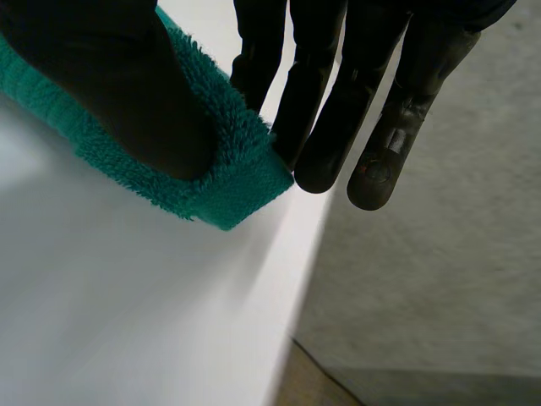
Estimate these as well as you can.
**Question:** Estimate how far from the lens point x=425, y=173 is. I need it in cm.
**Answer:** 67.1 centimetres

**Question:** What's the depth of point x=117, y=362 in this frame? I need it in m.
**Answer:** 0.134 metres

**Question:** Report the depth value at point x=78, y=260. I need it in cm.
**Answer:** 13.9 centimetres

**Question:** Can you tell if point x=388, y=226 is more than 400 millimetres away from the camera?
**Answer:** yes

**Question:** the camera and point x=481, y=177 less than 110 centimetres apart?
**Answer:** yes

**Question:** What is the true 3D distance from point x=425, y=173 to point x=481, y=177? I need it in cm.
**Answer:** 10.0 centimetres

